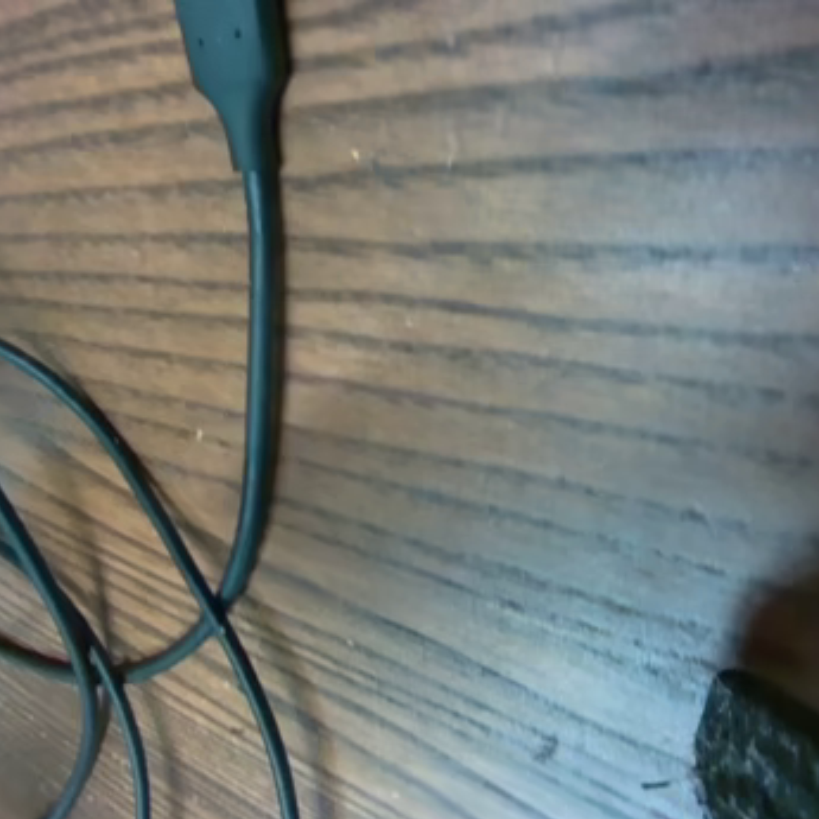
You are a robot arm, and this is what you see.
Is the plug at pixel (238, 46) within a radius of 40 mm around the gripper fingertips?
No.
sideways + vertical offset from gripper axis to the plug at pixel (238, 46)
Left by 13 mm / up by 74 mm.
